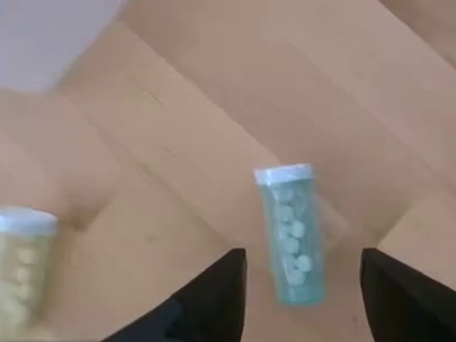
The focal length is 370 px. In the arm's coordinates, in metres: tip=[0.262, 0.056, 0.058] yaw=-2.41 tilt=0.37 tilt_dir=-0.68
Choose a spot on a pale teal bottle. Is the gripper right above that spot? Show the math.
Pale teal bottle: at (289, 230)
Spot straight below the gripper: (307, 244)
Error right in the image: about -0.007 m
Error up in the image: about 0.007 m
Image right, in the arm's axes = (cos(yaw), sin(yaw)) = (cos(-2.41), sin(-2.41)) = (-0.744, -0.668)
Image up, in the arm's axes = (-sin(yaw), cos(yaw)) = (0.668, -0.744)
Move = error right * image right + error up * image up = -0.007 * (-0.744, -0.668) + 0.007 * (0.668, -0.744) = (0.010, -0.001) m
Target = tip + move = (0.262, 0.056) + (0.010, -0.001) = (0.272, 0.055) m
Length of the move = sqrt(0.010^2 + (-0.001)^2) = 0.010 m
Lined up (within 0.02 m)? 0.010 < 0.02, so yes
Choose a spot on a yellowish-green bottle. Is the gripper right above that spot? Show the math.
Yellowish-green bottle: at (18, 270)
Spot straight below the gripper: (307, 244)
Error right in the image: about -0.144 m
Error up in the image: about -0.015 m
Image right, in the arm's axes = (cos(yaw), sin(yaw)) = (cos(-2.41), sin(-2.41)) = (-0.744, -0.668)
Image up, in the arm's axes = (-sin(yaw), cos(yaw)) = (0.668, -0.744)
Move = error right * image right + error up * image up = -0.144 * (-0.744, -0.668) + (-0.015) * (0.668, -0.744) = (0.097, 0.107) m
Target = tip + move = (0.262, 0.056) + (0.097, 0.107) = (0.359, 0.163) m
Length of the move = sqrt(0.097^2 + 0.107^2) = 0.144 m
Lined up (within 0.02 m)? 0.144 >= 0.02, so no
